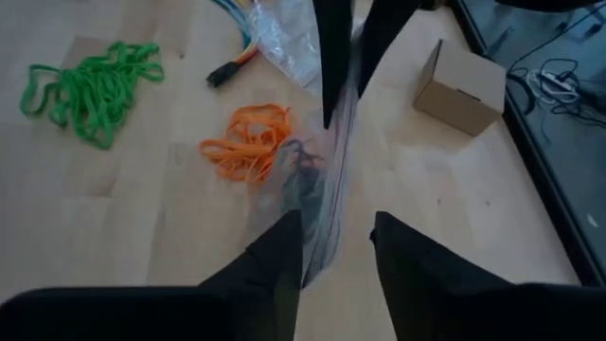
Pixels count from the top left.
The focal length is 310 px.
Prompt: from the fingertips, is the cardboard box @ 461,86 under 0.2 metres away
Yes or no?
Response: No

